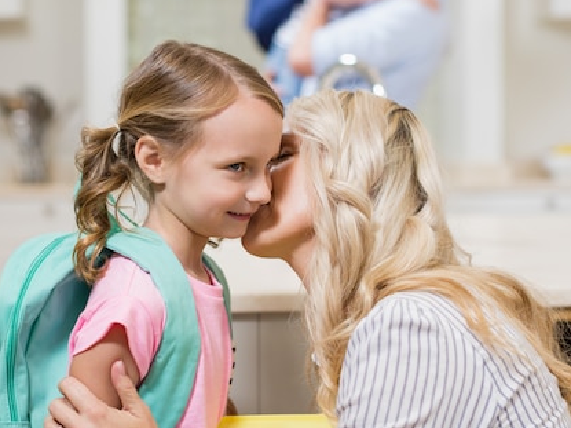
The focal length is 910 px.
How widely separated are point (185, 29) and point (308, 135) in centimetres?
334

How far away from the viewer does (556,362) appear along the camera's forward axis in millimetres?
1125

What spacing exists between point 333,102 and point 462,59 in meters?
3.17

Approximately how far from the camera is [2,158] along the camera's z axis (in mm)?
4331

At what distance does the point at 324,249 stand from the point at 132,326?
265mm

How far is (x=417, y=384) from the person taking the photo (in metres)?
0.95

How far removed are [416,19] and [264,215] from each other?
9.77ft

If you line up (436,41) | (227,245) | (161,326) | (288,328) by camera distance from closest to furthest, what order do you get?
(161,326) → (288,328) → (227,245) → (436,41)

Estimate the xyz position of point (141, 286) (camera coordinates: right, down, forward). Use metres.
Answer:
(-0.17, 0.09, 1.08)

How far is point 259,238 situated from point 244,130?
0.53 feet

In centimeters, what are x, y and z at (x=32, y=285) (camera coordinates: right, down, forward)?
(-31, 9, 110)

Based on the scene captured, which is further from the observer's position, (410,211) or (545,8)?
(545,8)

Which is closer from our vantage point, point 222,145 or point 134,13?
point 222,145

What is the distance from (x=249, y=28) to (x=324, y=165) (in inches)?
122

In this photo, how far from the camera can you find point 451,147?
4.33m

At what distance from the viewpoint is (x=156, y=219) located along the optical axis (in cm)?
124

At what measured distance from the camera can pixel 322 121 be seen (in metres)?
1.19

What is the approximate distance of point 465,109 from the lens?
167 inches

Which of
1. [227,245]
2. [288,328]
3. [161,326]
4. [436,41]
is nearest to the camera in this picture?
[161,326]

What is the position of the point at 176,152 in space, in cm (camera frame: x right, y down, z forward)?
(-14, -8, 117)

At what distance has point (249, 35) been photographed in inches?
173

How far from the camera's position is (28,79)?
169 inches
